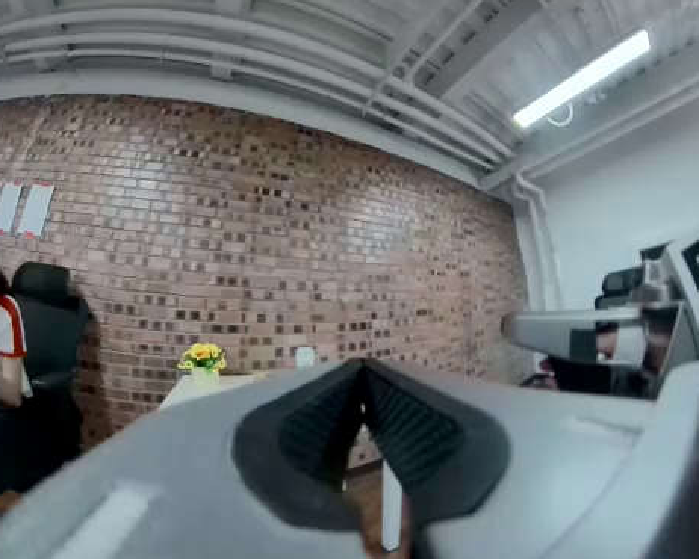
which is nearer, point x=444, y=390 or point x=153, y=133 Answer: Point x=444, y=390
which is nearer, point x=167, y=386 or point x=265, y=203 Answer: Point x=167, y=386
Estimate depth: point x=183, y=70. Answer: 95.7 centimeters
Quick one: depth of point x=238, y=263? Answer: 109.1 centimeters
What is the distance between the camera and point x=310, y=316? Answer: 123.1 centimeters
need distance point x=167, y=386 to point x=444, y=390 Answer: 128.3 centimeters
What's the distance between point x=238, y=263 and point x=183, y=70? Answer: 146.4 centimeters
